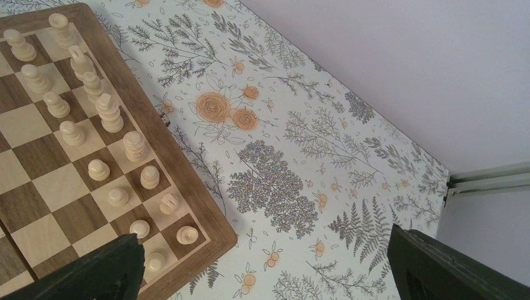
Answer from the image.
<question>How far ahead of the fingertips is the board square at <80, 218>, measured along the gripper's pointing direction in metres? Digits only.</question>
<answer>0.100</answer>
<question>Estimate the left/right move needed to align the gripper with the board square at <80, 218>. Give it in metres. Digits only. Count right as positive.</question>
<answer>-0.159</answer>
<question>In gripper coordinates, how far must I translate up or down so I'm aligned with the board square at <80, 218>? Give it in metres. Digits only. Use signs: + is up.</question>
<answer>-0.072</answer>
